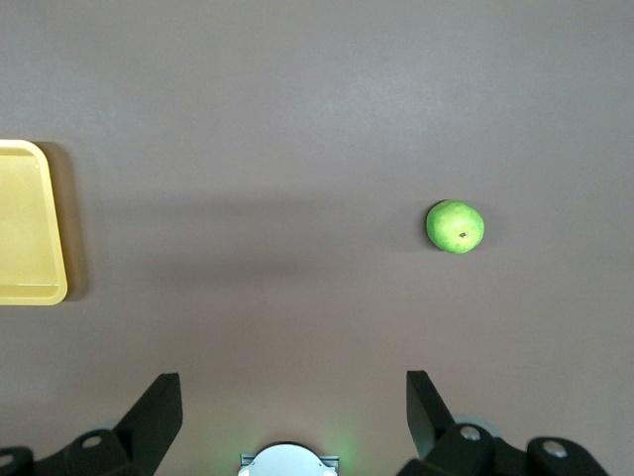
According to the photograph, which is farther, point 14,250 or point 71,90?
point 14,250

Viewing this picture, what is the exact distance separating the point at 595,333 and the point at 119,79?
87.0 centimetres

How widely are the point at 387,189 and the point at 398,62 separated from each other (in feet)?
0.60

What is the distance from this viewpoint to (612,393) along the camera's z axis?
26.63 inches

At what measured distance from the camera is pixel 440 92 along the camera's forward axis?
1.835 ft

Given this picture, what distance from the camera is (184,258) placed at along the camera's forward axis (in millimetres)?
630

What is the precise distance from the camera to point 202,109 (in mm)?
572

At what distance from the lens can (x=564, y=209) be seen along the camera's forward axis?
0.60 metres

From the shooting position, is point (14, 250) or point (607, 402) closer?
point (14, 250)

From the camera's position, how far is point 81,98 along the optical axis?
1.875ft

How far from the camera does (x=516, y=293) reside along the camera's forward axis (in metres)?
0.63

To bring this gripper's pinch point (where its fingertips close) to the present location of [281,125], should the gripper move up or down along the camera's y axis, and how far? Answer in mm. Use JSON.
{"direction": "up", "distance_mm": 231}

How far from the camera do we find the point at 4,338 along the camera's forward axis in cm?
67.4

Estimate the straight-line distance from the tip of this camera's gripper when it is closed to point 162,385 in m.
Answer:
0.05

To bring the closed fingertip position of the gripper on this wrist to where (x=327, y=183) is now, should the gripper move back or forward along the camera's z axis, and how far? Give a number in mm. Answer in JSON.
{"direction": "forward", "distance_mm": 432}

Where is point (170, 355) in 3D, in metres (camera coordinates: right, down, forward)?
(-0.263, 0.205, 0.675)

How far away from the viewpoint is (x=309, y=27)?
54.1cm

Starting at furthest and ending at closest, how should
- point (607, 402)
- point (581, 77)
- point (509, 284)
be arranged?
point (607, 402) > point (509, 284) > point (581, 77)

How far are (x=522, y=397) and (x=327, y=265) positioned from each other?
1.411ft

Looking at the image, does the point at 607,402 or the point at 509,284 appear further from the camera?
the point at 607,402

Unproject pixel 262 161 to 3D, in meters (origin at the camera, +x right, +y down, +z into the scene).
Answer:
(-0.088, -0.120, 0.589)

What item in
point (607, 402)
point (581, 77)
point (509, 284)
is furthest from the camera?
point (607, 402)

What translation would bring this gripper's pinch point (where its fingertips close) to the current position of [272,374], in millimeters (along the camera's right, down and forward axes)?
(-72, 180, 517)

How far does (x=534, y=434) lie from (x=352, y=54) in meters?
0.73

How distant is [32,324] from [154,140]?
0.40 meters

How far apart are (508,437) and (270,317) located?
0.50m

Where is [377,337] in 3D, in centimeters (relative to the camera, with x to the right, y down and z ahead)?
(10.1, 16.9, 65.9)
